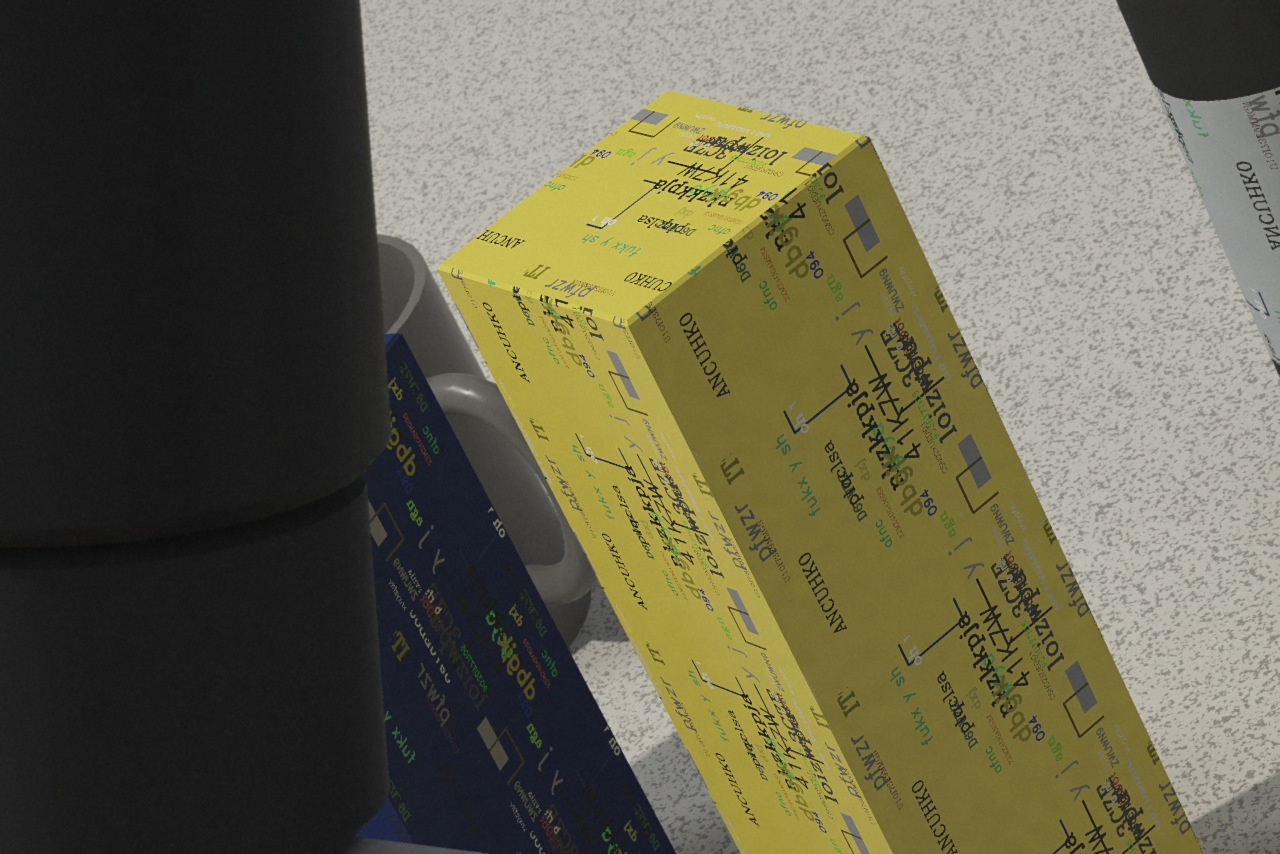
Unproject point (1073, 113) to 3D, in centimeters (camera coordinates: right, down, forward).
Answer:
(11.8, -8.5, 140.9)

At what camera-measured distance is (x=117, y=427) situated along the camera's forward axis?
0.62 metres

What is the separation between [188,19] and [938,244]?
777 mm

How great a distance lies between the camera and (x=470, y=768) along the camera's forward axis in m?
1.08

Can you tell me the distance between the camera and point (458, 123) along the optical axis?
157.4 cm

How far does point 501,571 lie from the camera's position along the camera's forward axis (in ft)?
3.60

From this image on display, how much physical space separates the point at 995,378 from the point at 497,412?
14.7 centimetres

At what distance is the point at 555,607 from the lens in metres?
1.28

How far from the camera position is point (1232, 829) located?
3.618 feet

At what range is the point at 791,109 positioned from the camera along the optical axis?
1.49 metres

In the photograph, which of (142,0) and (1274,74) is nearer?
(142,0)

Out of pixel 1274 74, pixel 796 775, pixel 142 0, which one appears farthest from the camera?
pixel 1274 74

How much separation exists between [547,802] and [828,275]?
0.19m

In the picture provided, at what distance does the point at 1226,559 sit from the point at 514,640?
0.19 m

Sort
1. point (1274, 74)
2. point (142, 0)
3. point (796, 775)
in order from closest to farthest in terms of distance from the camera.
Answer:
1. point (142, 0)
2. point (796, 775)
3. point (1274, 74)

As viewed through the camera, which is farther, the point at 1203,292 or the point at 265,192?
the point at 1203,292

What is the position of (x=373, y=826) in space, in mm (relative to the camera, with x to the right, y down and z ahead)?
(-55, 83, 1072)

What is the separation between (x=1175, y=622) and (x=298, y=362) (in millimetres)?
574

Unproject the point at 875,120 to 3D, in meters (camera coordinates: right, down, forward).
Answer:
(0.066, -0.086, 1.456)

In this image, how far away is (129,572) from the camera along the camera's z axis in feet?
2.06

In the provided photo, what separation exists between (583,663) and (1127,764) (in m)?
0.27

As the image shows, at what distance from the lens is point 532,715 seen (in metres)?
1.10

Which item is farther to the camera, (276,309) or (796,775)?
(796,775)
